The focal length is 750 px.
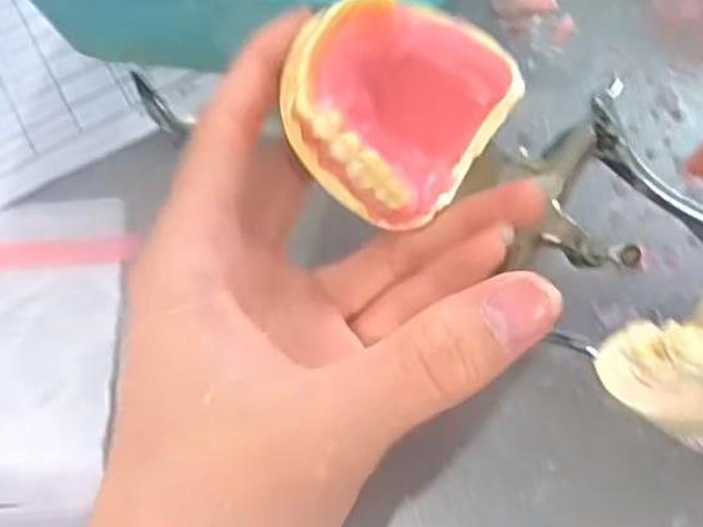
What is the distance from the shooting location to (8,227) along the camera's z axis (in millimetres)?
278

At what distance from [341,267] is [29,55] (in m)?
0.18

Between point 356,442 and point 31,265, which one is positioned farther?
point 31,265

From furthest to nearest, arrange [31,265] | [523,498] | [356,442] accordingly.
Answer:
1. [31,265]
2. [523,498]
3. [356,442]

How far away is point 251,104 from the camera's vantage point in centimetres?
19.5

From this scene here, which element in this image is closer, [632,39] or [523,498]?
[523,498]

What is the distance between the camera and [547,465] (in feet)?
0.80

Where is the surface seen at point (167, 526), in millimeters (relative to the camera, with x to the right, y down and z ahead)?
(-36, 52, 151)

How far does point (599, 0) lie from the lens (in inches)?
11.73

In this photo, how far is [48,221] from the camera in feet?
0.92

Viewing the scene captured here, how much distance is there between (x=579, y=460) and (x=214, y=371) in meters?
0.14

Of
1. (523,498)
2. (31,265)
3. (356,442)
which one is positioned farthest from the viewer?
(31,265)

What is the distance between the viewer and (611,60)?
28.8 centimetres

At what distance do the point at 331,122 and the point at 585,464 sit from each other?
0.14m

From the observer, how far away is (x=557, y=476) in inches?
9.52

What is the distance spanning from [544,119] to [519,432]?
11.5cm

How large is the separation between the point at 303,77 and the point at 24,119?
0.520 ft

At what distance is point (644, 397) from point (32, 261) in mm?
212

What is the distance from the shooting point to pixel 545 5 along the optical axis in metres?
0.30

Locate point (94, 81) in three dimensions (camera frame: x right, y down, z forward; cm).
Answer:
(-10.1, -7.2, 29.5)

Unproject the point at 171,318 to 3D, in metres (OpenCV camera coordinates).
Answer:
(-0.040, 0.012, 0.170)

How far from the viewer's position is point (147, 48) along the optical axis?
291 millimetres
